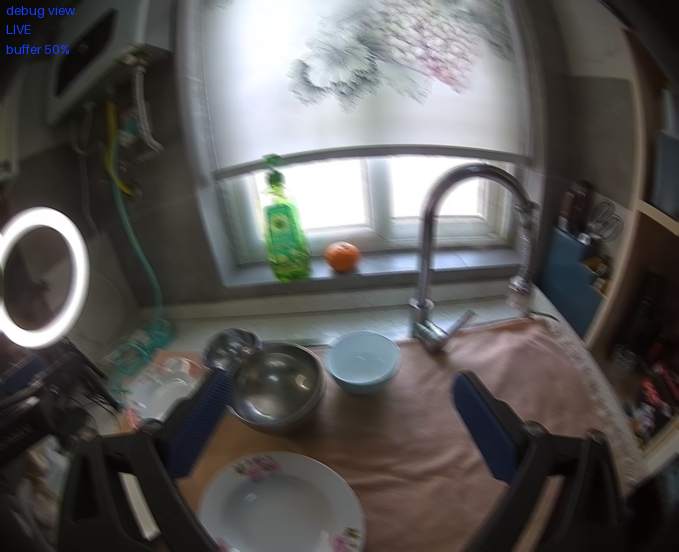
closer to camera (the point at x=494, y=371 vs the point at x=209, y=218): point at x=494, y=371
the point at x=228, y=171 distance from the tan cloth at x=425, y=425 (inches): 24.8
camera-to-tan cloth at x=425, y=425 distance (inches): 12.9
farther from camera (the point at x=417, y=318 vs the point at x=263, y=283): point at x=263, y=283
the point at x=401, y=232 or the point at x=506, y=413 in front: point at x=506, y=413
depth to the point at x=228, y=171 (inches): 20.3
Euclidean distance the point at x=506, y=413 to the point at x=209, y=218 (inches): 24.9
